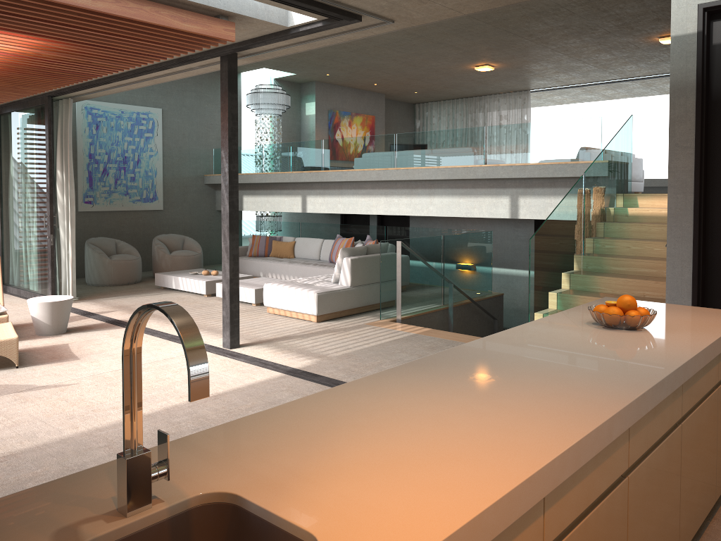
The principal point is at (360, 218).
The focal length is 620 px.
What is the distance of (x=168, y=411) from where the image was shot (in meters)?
4.49

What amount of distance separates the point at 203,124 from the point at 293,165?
9.24ft

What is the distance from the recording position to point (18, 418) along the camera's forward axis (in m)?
4.37

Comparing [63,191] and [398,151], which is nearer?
[63,191]

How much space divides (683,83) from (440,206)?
5.18 m

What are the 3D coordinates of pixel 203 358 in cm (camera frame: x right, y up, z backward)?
(-28, -25, -112)

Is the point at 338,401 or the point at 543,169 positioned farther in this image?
the point at 543,169

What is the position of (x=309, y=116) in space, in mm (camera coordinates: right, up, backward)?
(-1255, 2499, -15302)

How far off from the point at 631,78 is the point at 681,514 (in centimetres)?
1398

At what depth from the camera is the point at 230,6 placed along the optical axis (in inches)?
188

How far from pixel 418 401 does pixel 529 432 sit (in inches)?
14.8

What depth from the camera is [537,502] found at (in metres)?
1.47

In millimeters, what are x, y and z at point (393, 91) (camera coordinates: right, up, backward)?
(875, 3394, -16635)

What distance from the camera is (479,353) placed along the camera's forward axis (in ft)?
8.34

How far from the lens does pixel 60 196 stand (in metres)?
9.12

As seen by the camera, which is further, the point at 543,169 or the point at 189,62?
the point at 543,169

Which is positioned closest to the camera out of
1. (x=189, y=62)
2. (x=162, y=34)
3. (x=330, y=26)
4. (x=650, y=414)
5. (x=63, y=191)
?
(x=650, y=414)

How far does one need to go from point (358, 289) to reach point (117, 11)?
4701 mm

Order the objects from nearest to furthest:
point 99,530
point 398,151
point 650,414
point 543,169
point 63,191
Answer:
point 99,530
point 650,414
point 543,169
point 63,191
point 398,151

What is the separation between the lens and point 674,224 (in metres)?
4.84

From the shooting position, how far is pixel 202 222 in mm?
13432

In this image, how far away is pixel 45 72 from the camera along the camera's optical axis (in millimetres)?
6205

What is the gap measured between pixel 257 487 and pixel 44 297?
664 cm
